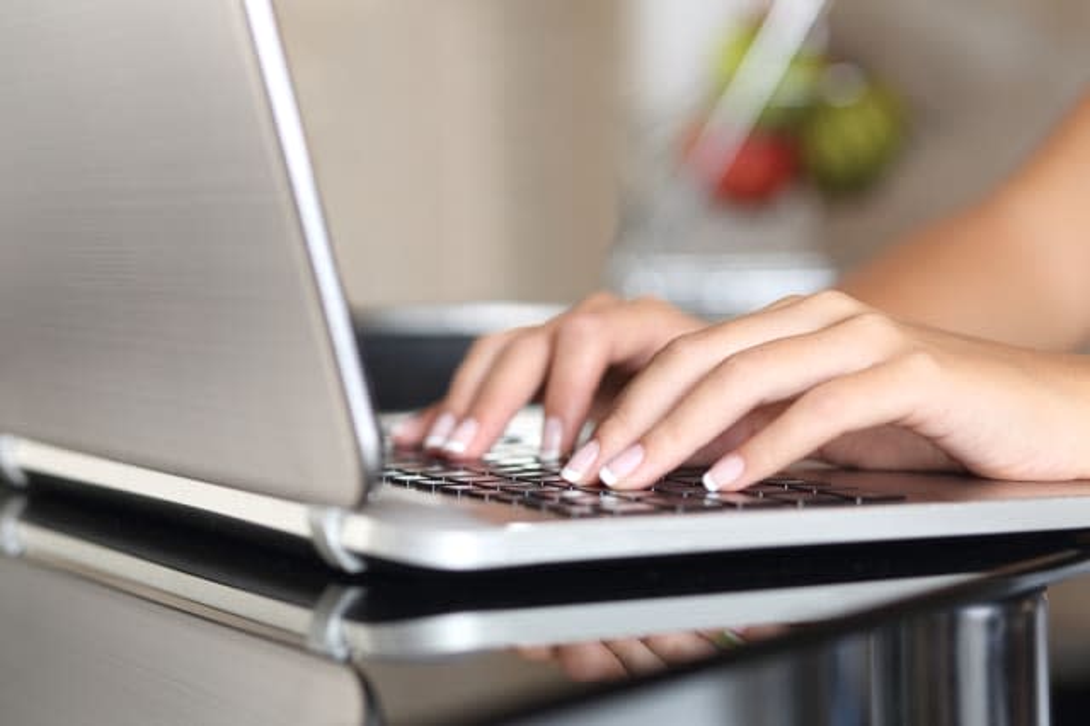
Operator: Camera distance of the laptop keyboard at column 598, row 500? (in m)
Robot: It's roughly 0.606 m from the lens.
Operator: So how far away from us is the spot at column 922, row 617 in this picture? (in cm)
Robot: It's 52.6 cm away.
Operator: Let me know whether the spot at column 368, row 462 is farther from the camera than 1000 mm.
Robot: no
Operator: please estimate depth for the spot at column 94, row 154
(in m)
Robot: 0.611 m.
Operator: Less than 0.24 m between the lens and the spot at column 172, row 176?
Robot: no
